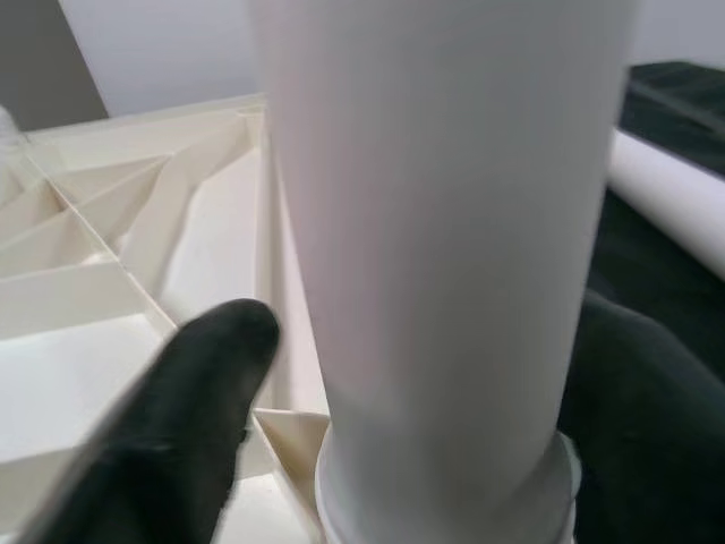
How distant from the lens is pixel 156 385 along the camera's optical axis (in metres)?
0.062

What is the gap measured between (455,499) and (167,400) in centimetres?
4.3

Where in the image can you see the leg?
(442, 227)

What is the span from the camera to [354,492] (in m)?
0.074

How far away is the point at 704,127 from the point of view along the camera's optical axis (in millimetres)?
365

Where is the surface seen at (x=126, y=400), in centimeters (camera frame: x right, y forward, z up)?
(-3.2, 6.1, -1.8)

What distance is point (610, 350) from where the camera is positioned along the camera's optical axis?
0.221 ft

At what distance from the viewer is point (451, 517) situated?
0.067m

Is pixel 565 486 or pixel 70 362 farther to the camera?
pixel 70 362

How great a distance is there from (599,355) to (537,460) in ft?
0.060

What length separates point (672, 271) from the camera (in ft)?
0.708

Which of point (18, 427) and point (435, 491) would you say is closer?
point (435, 491)

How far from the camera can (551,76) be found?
4.2cm

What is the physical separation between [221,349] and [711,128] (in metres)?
0.434

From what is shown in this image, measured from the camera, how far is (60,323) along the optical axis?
232 millimetres

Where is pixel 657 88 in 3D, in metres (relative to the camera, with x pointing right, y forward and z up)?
(0.294, 0.452, 0.177)

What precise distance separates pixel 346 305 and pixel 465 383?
1.8cm

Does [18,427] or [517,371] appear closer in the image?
[517,371]
